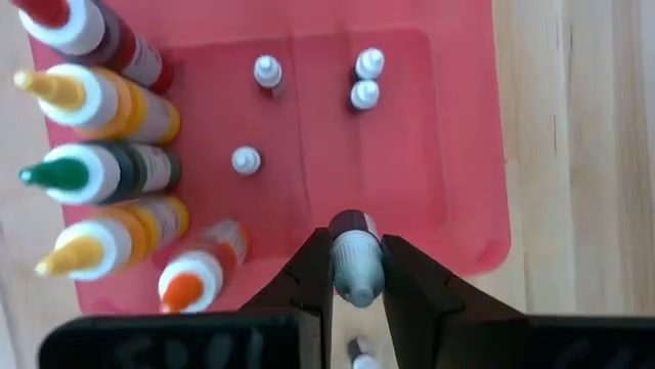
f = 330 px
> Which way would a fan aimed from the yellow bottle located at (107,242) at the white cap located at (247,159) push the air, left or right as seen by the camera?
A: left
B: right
B
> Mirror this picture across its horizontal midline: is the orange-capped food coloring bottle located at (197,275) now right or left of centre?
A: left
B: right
A
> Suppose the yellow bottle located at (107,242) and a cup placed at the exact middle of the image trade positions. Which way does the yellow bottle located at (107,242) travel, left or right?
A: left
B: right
B
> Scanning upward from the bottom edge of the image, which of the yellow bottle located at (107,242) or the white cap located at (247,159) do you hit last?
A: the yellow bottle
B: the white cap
B
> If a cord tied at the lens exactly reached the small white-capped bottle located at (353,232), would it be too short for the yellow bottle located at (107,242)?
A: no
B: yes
B
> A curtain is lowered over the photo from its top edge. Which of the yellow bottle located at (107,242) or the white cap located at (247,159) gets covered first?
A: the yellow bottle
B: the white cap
B
